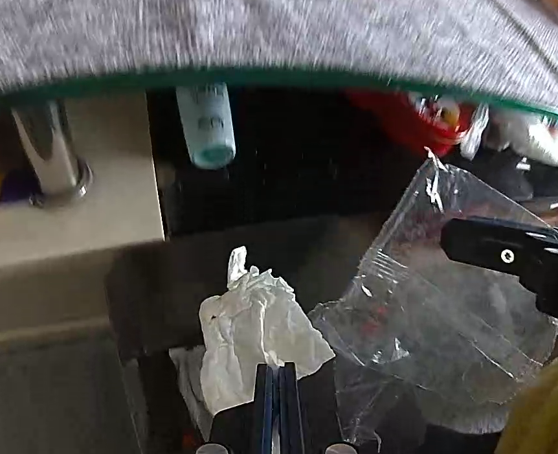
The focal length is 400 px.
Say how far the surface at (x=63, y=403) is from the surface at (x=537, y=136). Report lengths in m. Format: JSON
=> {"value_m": 0.652}
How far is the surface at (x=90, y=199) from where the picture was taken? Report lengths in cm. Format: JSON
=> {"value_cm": 28.2}
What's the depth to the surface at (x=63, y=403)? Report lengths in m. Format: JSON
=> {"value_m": 0.379}
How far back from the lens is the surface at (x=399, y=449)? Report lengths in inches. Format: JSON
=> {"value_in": 9.3}
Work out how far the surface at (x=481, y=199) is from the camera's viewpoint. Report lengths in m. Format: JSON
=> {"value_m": 0.169}
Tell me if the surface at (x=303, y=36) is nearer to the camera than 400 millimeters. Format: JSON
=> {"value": true}
